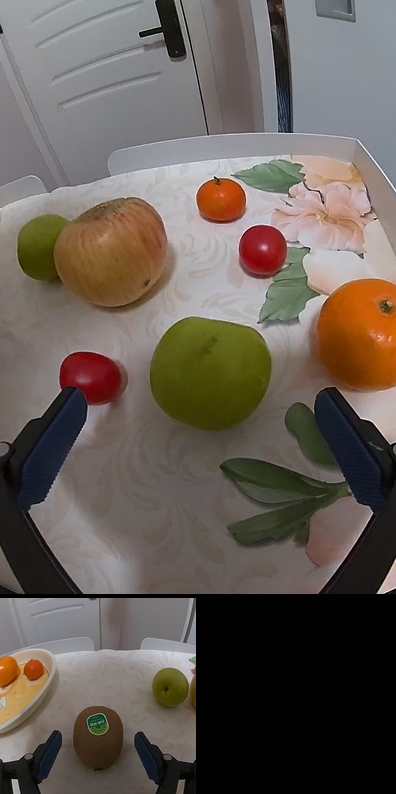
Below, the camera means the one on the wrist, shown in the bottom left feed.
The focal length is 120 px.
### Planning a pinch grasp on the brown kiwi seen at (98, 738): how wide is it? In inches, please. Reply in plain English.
The width across the brown kiwi seen at (98, 738) works out to 1.8 in.

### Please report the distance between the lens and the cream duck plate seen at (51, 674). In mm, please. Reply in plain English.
The cream duck plate seen at (51, 674) appears at a camera distance of 152 mm.

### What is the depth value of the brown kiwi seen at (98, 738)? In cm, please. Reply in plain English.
Measured from the camera, the brown kiwi seen at (98, 738) is 9.6 cm away.

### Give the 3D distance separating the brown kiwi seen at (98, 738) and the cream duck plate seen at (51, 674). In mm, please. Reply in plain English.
Measured point to point, the brown kiwi seen at (98, 738) and the cream duck plate seen at (51, 674) are 107 mm apart.

